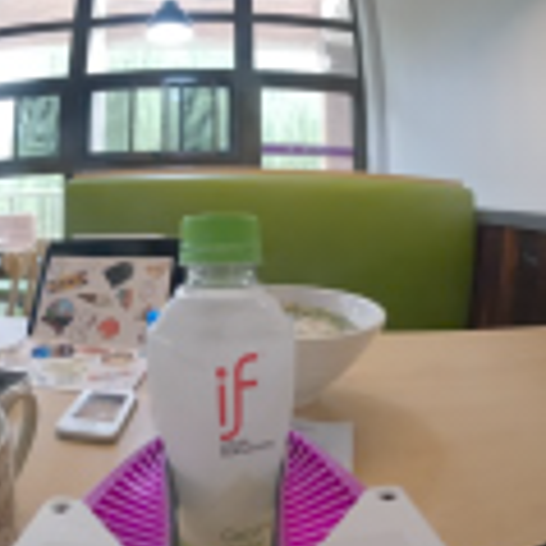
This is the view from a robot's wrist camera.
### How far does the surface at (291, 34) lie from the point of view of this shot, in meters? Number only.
2.912

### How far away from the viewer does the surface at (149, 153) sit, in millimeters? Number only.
2897

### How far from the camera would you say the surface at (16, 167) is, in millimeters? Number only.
2643

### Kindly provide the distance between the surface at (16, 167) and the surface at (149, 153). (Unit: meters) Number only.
1.109

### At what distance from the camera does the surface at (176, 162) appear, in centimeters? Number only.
295.1

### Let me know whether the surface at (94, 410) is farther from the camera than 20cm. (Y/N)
Y

